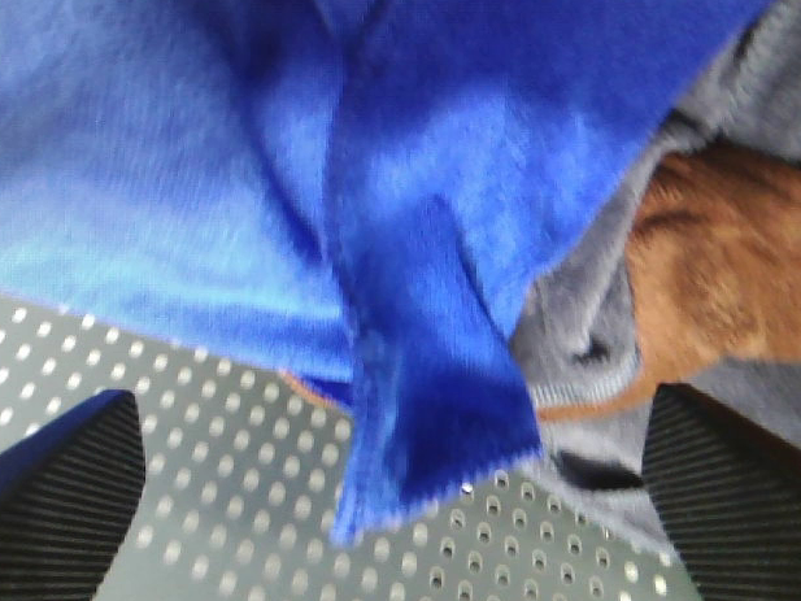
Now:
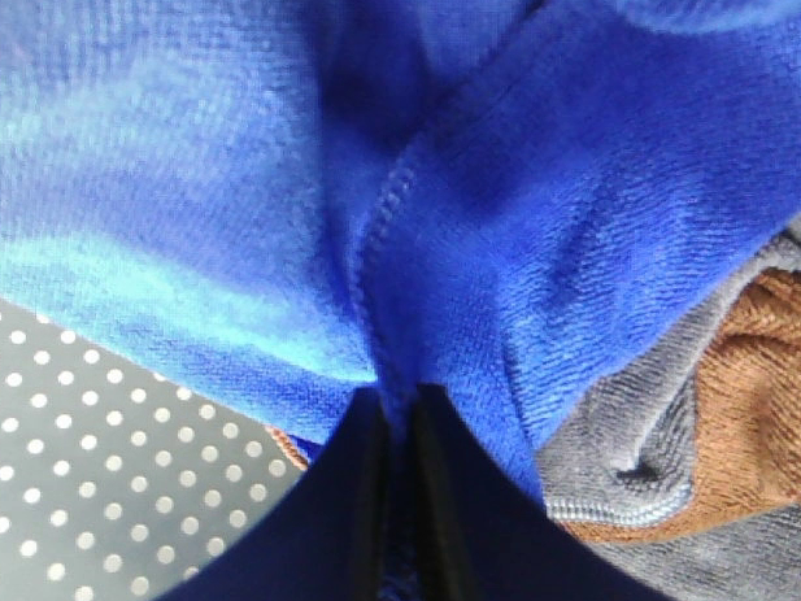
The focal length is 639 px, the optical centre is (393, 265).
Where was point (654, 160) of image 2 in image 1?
[546, 76]
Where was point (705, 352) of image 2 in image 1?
[629, 236]
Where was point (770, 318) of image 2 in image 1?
[677, 196]
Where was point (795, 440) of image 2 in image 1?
[711, 300]
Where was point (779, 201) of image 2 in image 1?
[652, 93]
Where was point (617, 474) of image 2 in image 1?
[574, 357]
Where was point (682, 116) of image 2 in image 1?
[559, 32]
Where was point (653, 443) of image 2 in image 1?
[599, 324]
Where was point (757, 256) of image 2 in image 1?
[653, 143]
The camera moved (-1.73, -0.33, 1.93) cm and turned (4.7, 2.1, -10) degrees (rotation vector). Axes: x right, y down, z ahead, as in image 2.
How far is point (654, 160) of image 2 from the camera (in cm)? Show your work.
Same point in image 1: (546, 76)
Lens distortion: small
Without the rotation = (546, 76) rotated by (-4.7, -2.1, 10) degrees = (544, 159)
Disparity in x = 544 - 654 = -110 px
Pixels from centre = 544 - 393 = 151 px
Depth = (focal length * move right - pixels from centre * move ahead) / disparity = (639 * (-1.73) - 151 * 1.93) / (-110) = (-1105.47 - 291.43) / (-110) = -1396.9 / (-110) = 12.7 cm
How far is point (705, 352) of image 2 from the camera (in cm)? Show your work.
Same point in image 1: (629, 236)
Lens distortion: small
Without the rotation = (629, 236) rotated by (-4.7, -2.1, 10) degrees = (600, 327)
Disparity in x = 600 - 705 = -105 px
Pixels from centre = 600 - 393 = 207 px
Depth = (focal length * move right - pixels from centre * move ahead) / disparity = (639 * (-1.73) - 207 * 1.93) / (-105) = (-1105.47 - 399.51) / (-105) = -1504.98 / (-105) = 14.3 cm
